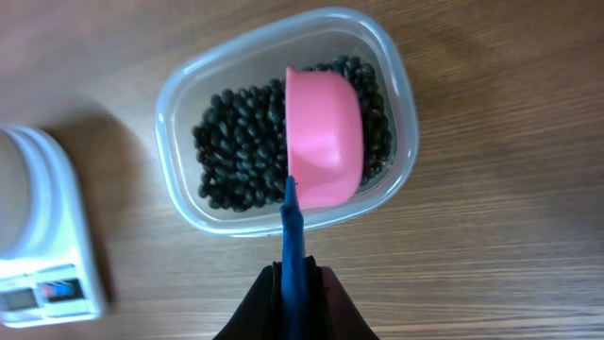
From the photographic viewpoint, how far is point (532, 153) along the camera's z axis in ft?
0.66

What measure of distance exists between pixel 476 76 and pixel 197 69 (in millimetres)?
187

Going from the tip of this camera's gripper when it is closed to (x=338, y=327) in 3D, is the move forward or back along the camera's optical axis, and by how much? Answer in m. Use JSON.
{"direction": "back", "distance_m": 0.035}

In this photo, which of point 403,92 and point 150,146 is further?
point 150,146

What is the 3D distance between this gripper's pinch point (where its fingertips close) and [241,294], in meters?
0.20

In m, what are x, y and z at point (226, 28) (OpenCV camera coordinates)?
(-0.064, -0.123, 0.268)

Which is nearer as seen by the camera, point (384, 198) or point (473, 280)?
point (384, 198)

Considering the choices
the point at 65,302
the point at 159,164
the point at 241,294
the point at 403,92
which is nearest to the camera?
the point at 403,92

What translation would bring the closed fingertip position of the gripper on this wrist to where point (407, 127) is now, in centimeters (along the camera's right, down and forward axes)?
(5.7, -5.6, 6.5)

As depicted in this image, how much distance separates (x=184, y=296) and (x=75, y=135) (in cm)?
21.1

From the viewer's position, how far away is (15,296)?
1.121ft

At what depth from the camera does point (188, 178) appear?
210 millimetres

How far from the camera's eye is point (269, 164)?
221 mm

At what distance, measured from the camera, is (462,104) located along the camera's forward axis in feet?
0.69

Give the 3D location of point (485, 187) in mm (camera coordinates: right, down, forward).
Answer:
(129, 12, 209)

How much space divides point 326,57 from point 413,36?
69 millimetres

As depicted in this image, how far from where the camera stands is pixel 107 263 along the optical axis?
12.72 inches

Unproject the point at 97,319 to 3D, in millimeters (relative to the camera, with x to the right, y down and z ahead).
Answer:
(-220, 164, 331)

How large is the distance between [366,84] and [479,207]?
0.380ft

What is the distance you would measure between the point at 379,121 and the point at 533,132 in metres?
0.10

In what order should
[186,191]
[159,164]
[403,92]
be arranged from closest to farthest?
[403,92] < [186,191] < [159,164]

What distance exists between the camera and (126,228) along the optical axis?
31.3cm

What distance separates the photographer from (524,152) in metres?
0.20

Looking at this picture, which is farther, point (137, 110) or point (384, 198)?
point (137, 110)

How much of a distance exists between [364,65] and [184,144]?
0.13 metres

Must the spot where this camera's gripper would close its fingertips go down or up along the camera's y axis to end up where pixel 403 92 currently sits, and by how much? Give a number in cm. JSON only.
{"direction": "up", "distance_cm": 7.5}

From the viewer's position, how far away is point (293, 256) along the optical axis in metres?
0.08
